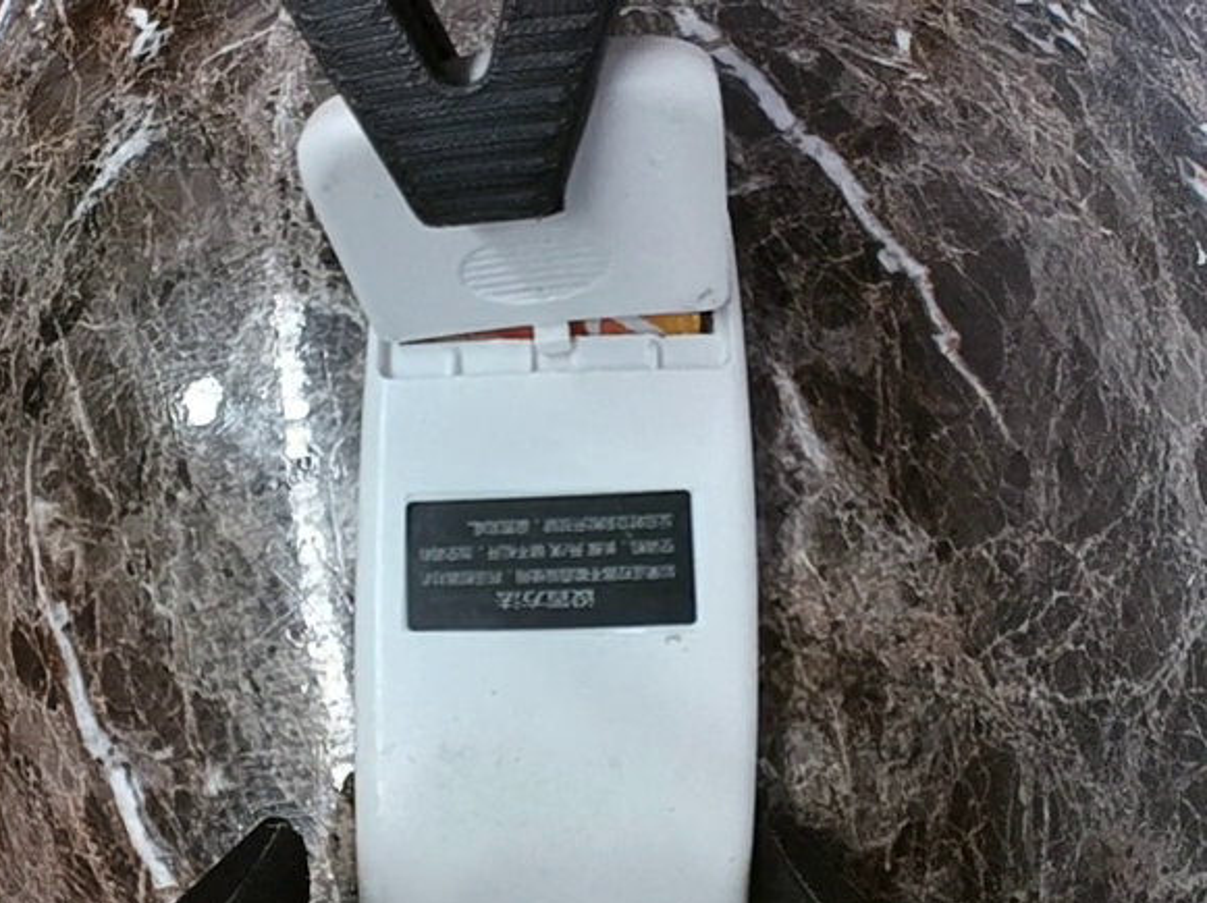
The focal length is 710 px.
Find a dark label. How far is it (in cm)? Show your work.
Pixel: (547, 563)
Opposite edges: (405, 568), (692, 557)
Size in pixels = √((692 - 405)² + (568 - 557)²) = 287 px
True size ≈ 3.7 cm
Distance = focal length · true size / size in pixels = 710 · 3.7 / 287 = 9.2 cm
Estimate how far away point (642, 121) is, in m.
0.067
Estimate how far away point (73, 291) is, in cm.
12.9
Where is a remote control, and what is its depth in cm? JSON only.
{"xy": [553, 789], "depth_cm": 8.4}
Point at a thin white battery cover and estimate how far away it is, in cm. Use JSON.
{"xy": [530, 270], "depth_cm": 8.4}
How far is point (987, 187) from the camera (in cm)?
10.8
